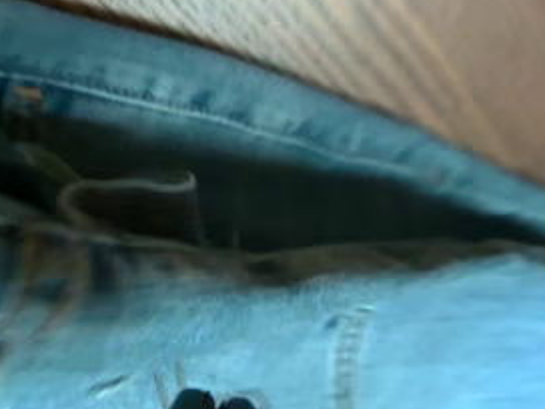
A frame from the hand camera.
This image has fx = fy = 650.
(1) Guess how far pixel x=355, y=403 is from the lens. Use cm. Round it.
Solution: Roughly 28 centimetres.
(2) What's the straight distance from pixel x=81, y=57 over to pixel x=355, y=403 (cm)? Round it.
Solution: About 19 centimetres.
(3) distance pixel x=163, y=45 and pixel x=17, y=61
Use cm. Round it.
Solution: I'd say 4 centimetres.
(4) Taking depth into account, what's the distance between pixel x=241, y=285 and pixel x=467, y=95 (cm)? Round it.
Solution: It's about 10 centimetres.
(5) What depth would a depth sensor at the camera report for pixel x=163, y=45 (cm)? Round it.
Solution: The camera is 18 centimetres from pixel x=163, y=45.
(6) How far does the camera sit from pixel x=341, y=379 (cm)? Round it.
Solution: Estimated at 27 centimetres.
